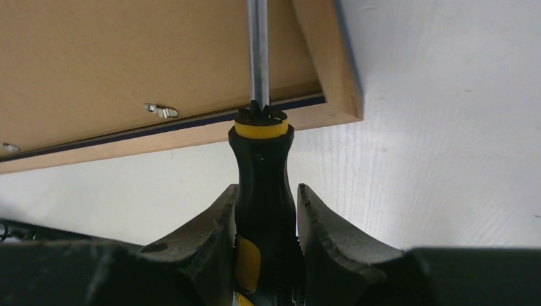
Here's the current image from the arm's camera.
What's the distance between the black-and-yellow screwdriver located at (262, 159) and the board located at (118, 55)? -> 130 mm
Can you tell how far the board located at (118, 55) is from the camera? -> 178 mm
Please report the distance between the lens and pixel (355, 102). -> 144 mm
